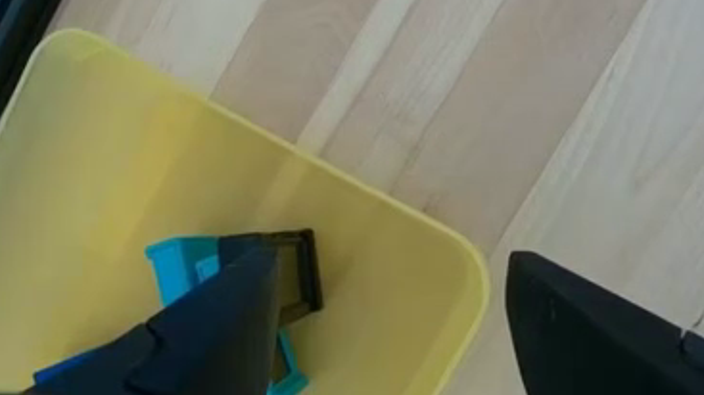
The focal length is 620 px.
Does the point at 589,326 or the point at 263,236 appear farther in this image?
the point at 263,236

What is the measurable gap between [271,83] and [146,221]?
8.7cm

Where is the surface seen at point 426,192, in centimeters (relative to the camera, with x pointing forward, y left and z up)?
(25.6, -3.0, 0.2)

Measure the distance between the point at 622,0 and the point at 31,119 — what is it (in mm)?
235

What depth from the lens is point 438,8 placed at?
25.6 cm

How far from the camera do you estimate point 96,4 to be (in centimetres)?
29.7

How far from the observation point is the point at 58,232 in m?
0.294

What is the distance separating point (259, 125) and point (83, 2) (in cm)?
11.5

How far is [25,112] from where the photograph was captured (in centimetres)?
23.5

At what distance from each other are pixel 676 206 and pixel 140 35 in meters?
0.242

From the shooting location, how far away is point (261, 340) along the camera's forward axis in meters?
0.091

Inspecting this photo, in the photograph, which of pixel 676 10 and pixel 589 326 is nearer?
pixel 589 326

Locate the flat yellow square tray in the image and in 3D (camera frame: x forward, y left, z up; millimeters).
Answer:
(89, 171), at (293, 126, 13)

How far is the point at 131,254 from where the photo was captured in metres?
0.289

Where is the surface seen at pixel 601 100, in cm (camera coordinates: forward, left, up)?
(24.0, -9.6, 3.7)

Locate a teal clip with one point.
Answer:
(177, 265)

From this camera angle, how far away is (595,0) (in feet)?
0.789

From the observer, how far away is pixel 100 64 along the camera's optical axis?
0.256m

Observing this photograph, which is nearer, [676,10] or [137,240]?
[676,10]
